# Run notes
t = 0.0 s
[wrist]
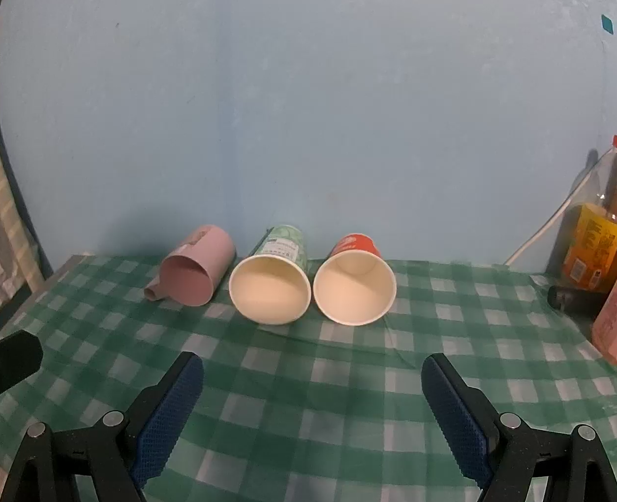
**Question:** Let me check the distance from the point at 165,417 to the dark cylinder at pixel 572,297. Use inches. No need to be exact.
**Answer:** around 19 inches

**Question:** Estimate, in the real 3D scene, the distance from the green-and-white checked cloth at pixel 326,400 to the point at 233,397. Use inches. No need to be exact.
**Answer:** around 3 inches

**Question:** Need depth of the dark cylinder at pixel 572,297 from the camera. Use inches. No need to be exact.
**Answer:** around 12 inches

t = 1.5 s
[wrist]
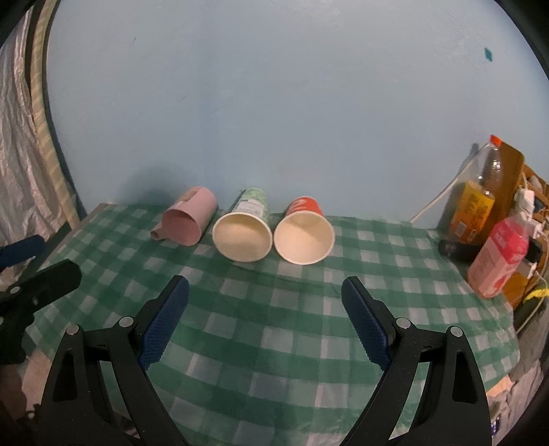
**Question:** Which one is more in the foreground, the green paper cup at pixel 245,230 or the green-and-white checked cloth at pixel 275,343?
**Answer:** the green-and-white checked cloth

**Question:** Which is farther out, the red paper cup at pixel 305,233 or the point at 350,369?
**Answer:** the red paper cup at pixel 305,233

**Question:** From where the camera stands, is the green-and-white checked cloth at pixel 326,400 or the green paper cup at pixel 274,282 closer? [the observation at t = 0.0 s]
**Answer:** the green-and-white checked cloth

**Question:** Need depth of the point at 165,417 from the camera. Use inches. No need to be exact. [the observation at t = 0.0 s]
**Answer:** around 3 inches

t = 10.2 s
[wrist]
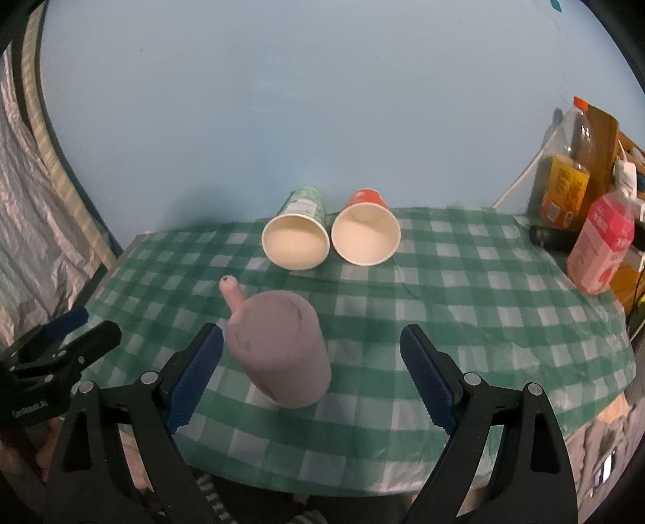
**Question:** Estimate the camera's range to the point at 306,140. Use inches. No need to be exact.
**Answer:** around 14 inches

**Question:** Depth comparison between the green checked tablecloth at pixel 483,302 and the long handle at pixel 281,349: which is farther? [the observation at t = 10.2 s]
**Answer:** the green checked tablecloth

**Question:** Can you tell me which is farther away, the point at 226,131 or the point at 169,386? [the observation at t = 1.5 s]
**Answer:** the point at 226,131

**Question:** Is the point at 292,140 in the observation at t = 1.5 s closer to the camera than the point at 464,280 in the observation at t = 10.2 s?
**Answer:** no

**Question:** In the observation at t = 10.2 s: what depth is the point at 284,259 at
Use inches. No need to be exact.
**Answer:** around 13 inches

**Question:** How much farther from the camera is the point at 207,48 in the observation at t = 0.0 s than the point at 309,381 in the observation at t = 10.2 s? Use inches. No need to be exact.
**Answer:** 5 inches

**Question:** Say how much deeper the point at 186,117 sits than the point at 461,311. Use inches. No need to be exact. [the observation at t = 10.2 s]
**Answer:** around 3 inches

